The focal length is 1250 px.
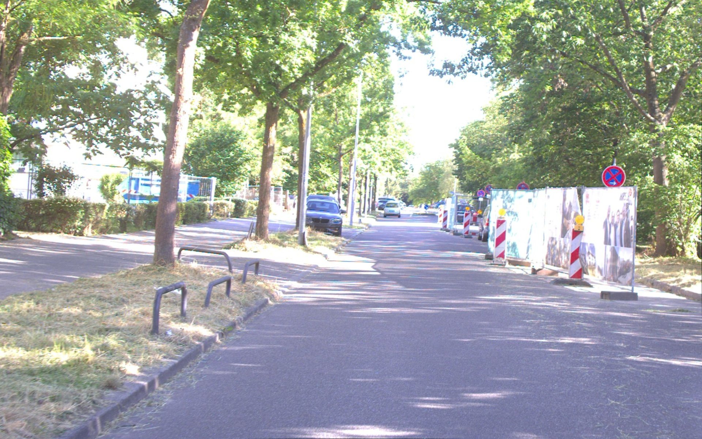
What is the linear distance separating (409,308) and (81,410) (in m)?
10.4

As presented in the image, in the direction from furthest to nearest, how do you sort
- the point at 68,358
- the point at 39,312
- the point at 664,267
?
1. the point at 664,267
2. the point at 39,312
3. the point at 68,358

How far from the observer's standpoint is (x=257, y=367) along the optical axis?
11.4 metres

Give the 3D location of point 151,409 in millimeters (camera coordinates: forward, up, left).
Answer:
(9083, -1400, 1430)

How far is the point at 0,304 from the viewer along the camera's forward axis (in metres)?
14.0

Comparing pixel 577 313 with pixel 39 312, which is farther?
pixel 577 313

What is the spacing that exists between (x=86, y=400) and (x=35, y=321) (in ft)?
13.8

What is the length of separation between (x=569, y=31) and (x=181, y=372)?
27095 mm

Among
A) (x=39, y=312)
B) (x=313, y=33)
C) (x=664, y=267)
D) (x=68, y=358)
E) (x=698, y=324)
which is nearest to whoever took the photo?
(x=68, y=358)

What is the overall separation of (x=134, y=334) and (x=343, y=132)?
208 ft

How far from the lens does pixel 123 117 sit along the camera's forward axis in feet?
121

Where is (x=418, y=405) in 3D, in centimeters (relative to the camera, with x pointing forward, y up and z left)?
(950, -144, -53)

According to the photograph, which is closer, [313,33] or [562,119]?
[313,33]

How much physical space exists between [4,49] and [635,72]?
2375 centimetres

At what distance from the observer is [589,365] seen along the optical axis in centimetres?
1202

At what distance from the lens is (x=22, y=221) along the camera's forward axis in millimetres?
26502

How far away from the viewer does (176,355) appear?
11.0m

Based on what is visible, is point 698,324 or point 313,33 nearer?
point 698,324

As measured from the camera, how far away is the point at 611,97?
44.2m

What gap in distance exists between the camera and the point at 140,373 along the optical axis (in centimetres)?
987

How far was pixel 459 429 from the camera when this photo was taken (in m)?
8.55

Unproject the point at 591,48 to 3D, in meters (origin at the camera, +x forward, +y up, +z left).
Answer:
(41.01, 5.41, -7.96)

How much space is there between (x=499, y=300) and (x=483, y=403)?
10.3 meters
